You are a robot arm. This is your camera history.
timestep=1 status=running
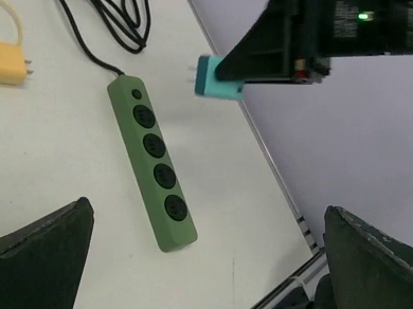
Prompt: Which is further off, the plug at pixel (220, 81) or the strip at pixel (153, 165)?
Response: the strip

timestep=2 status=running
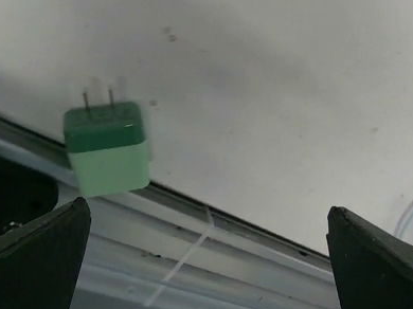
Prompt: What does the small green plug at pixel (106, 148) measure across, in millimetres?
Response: 41 mm

